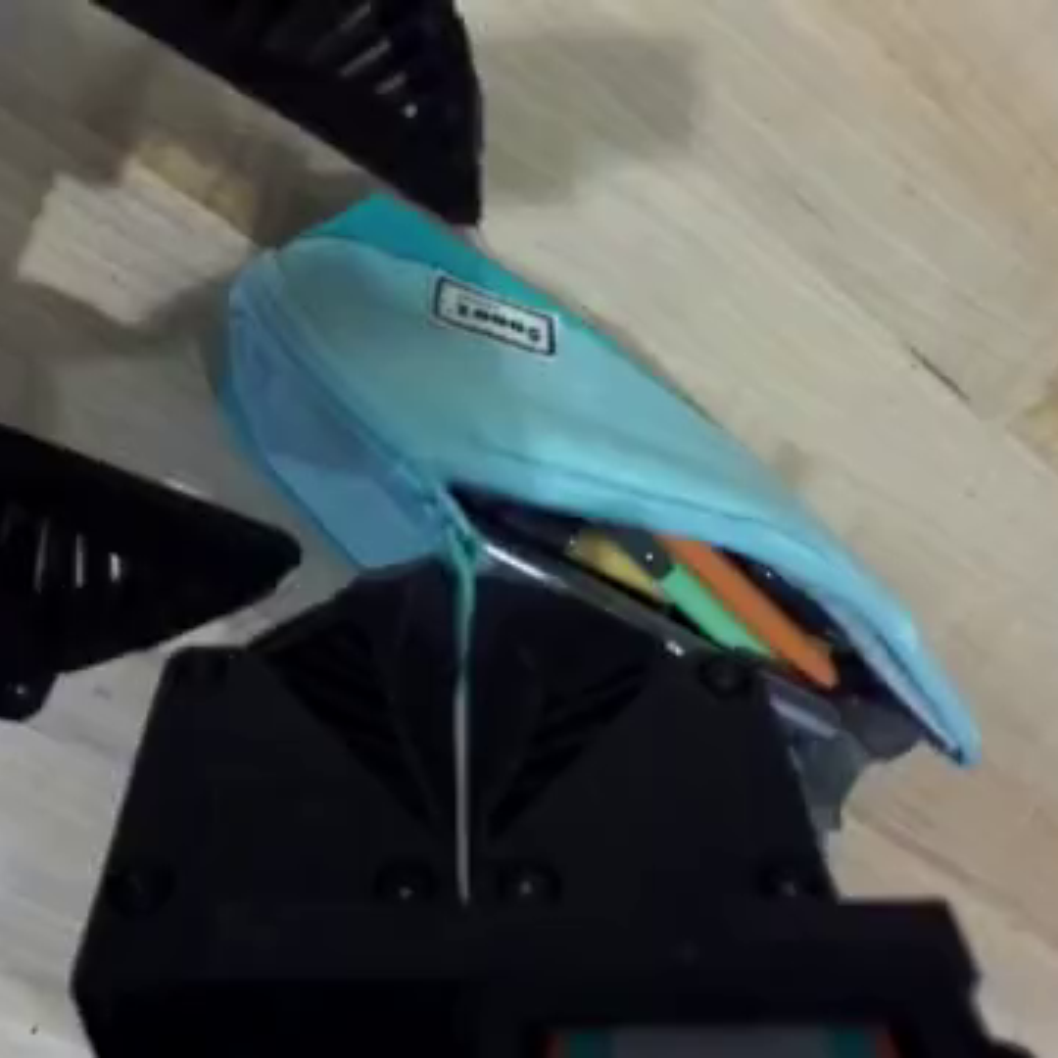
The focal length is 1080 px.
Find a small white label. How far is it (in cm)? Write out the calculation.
Pixel: (471, 310)
Endpoints: (437, 298), (554, 337)
Apparent size = √((554 - 437)² + (337 - 298)²) = 123 px
Real size ≈ 3.1 cm
Distance = focal length × real size / apparent size = 1080 × 3.1 / 123 = 27.2 cm
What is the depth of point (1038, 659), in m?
0.377
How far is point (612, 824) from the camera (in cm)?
13.3
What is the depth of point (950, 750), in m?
0.257
